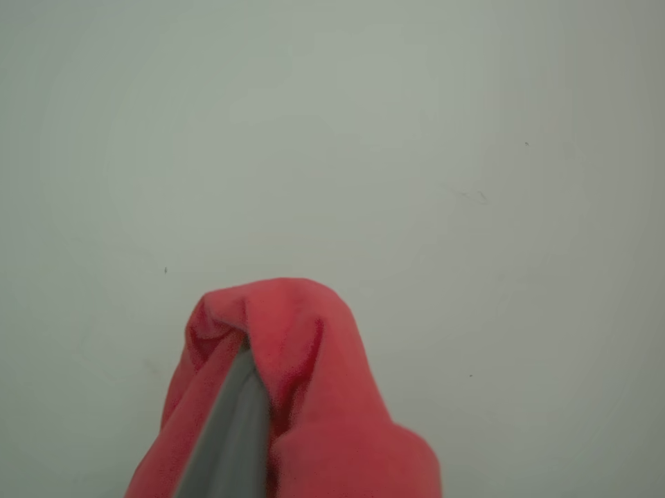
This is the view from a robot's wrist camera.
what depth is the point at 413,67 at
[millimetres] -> Depth: 478 millimetres.
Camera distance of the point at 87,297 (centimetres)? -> The depth is 44 centimetres.
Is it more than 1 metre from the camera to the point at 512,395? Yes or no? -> no
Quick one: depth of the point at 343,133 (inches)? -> It's about 19 inches away.
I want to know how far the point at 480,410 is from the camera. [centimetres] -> Its depth is about 58 centimetres.
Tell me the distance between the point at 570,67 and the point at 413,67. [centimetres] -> I'd say 22 centimetres.
